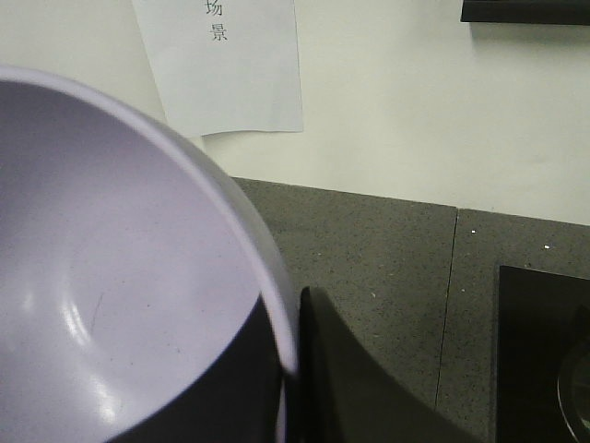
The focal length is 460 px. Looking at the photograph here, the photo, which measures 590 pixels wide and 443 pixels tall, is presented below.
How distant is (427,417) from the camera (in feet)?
0.213

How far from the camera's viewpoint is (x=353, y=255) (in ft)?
2.120

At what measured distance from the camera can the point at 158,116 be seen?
2.543 ft

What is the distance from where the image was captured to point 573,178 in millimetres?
596

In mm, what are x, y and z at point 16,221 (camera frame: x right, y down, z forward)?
(-90, 6, 151)

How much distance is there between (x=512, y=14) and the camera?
0.435 m

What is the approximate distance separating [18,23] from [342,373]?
85.6cm

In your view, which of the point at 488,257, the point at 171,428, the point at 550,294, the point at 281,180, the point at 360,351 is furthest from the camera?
the point at 281,180

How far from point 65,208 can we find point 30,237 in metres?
0.017

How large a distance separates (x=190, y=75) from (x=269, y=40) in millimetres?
124

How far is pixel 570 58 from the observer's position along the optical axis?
1.648 feet

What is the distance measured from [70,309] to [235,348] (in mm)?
100

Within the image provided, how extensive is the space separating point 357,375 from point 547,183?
24.84 inches

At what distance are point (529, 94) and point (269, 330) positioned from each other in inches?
21.82

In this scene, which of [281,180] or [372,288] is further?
[281,180]

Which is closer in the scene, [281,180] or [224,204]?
[224,204]

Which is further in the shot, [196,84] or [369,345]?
[196,84]

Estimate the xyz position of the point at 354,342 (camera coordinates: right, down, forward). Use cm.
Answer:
(1.2, 2.7, 8.9)

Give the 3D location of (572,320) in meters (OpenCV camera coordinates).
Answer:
(0.304, 0.126, 0.501)

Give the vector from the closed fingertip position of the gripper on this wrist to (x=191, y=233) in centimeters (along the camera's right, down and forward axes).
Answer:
(-3.1, -2.1, 2.2)

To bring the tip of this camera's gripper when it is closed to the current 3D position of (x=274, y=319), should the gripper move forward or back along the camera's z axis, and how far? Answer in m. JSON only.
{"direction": "back", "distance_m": 0.030}

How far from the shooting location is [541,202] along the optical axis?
63.6cm

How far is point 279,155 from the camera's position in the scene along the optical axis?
29.24 inches

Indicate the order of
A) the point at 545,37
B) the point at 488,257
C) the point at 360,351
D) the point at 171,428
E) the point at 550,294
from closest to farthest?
the point at 171,428, the point at 360,351, the point at 545,37, the point at 550,294, the point at 488,257

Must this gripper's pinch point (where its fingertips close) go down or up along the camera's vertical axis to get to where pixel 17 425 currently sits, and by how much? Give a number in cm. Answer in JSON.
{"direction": "down", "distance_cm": 4.1}

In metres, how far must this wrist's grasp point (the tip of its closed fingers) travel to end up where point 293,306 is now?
0.019

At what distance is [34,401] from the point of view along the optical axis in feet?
0.501
